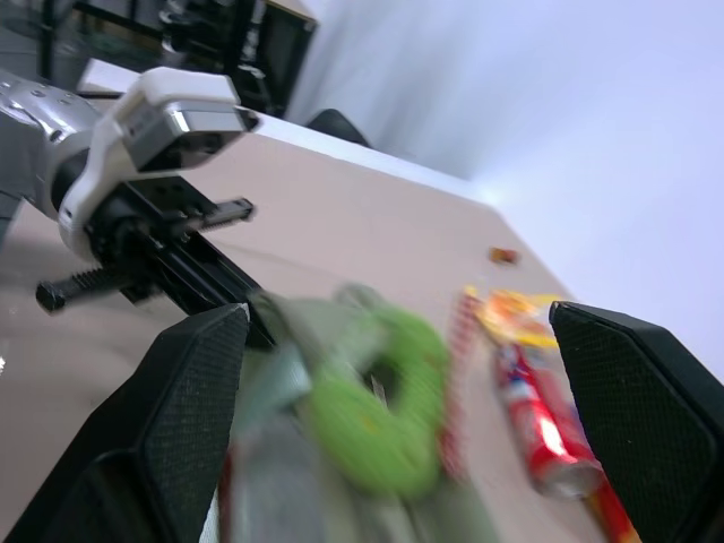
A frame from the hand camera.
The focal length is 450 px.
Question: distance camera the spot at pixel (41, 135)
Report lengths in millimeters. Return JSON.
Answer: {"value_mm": 229}

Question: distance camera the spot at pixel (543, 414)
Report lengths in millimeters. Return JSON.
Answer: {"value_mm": 387}

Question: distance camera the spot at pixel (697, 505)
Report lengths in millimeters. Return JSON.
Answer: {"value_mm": 61}

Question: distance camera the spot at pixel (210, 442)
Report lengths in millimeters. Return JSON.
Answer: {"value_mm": 78}

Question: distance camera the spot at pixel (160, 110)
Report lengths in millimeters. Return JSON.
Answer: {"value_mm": 172}

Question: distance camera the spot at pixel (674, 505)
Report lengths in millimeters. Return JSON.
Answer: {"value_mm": 65}

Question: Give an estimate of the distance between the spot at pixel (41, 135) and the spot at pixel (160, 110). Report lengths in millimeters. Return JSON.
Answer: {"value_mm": 105}

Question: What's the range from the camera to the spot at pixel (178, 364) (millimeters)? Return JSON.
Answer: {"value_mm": 69}

